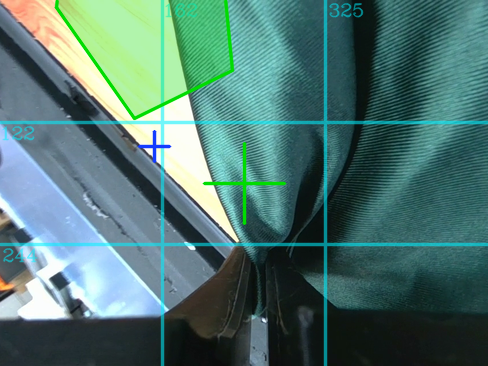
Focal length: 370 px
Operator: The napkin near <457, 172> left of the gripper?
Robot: Nope
